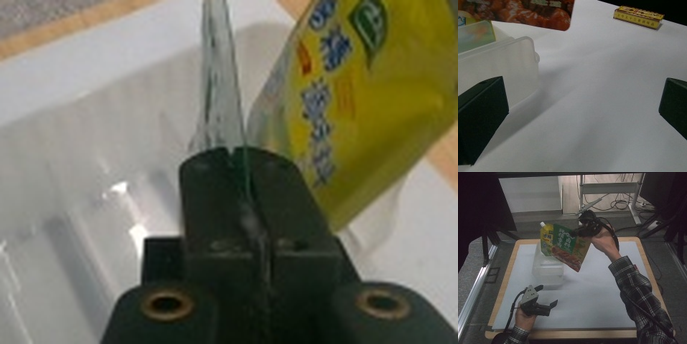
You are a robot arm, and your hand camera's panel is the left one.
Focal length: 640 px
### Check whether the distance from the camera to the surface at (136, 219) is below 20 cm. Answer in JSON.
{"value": false}

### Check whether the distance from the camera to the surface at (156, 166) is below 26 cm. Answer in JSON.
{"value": false}

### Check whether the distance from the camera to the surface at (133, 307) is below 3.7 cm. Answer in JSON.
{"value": false}

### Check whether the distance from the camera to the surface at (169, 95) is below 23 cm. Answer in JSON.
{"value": false}

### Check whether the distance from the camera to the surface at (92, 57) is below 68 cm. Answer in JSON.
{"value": true}

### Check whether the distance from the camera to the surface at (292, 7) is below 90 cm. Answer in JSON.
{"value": true}

